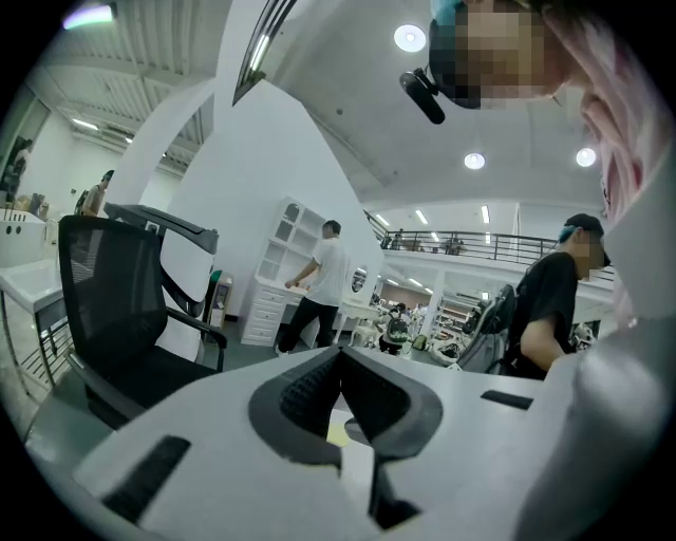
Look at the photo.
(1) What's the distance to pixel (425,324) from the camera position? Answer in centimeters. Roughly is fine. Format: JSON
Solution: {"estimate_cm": 403}
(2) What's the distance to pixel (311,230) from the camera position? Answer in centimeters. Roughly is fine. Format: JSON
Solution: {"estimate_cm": 230}
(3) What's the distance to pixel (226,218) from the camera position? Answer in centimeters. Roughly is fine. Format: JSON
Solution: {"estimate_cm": 168}
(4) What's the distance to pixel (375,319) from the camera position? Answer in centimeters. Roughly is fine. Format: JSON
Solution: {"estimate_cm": 312}
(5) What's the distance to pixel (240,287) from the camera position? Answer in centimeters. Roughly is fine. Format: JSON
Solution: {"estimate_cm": 193}
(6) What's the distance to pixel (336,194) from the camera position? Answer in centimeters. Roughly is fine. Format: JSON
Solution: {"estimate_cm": 261}
